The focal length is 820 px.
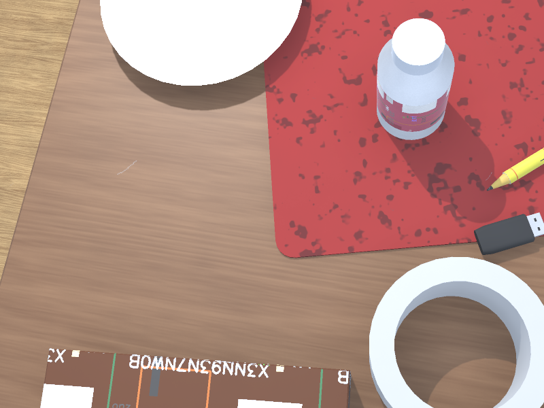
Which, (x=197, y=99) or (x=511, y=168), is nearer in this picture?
(x=511, y=168)

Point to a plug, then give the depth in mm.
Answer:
[508, 233], 521 mm

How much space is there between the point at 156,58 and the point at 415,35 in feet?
0.65

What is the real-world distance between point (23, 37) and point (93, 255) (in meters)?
1.04

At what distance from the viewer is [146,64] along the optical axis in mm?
577

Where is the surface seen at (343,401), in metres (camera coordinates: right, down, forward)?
(0.042, 0.115, 0.477)

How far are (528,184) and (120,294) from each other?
278mm

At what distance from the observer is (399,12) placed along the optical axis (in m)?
0.58

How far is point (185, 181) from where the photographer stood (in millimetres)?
566

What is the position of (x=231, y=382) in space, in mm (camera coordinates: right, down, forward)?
(-24, 106, 488)

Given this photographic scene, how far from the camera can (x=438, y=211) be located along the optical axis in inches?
21.20

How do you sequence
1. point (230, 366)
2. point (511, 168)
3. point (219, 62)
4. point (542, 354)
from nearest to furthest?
1. point (542, 354)
2. point (230, 366)
3. point (511, 168)
4. point (219, 62)

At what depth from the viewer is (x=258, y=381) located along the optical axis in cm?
48.6

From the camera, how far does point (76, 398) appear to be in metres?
0.49

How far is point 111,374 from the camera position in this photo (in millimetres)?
497

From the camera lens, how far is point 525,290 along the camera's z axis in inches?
18.58

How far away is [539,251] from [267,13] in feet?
0.81

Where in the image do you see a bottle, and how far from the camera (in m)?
(414, 79), 0.482 m
